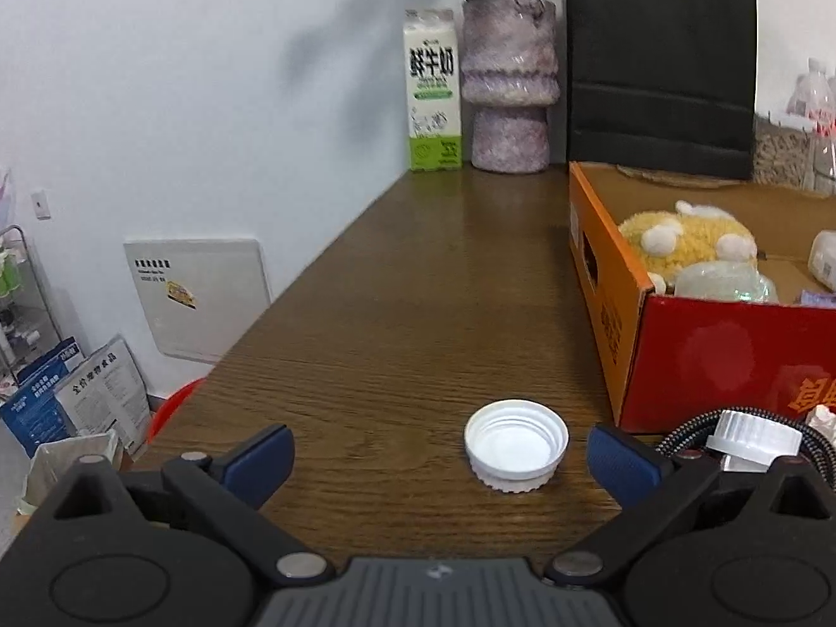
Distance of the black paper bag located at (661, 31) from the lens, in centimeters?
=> 48.0 centimeters
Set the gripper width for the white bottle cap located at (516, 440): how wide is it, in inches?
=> 1.6 inches
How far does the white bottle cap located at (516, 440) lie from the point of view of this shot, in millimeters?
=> 183 millimeters
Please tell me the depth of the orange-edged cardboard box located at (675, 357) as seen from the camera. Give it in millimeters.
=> 171 millimeters
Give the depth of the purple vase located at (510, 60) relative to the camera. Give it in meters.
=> 0.529 meters
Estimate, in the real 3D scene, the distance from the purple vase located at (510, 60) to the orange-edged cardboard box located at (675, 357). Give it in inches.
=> 19.2 inches
